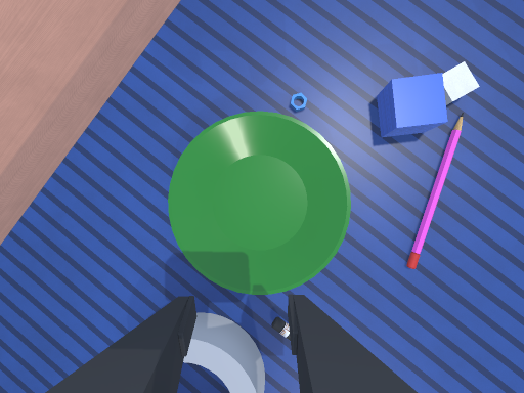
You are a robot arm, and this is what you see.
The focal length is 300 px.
[request] Which direction, left or right, aligns the end effector with the cube at pixel (x=411, y=104)?
[reply] right
[request] How much more forward travel do the fingers need to be level with the cube at pixel (x=411, y=104) in inches? Leave out the unit.
[reply] 4.9
[request] The pencil at pixel (x=435, y=194) — how much sideways and how much up or down to line up in inches? Leave out the unit. Use signs: + is right and up.
[reply] (6.0, 0.0)
[request] What up/down adjustment of the end effector, in its own frame, centers it on the cube at pixel (x=411, y=104) in inches? Leave out the unit. Use signs: + is up.
[reply] 2.8
[request] What forward advance puts the fingertips level with the nut in inches? Leave out the unit.
[reply] 6.6
[request] need to line up on the nut, how much each way
Answer in inches. Leave out the unit. Count right and up as positive.
[reply] (1.5, 2.9)
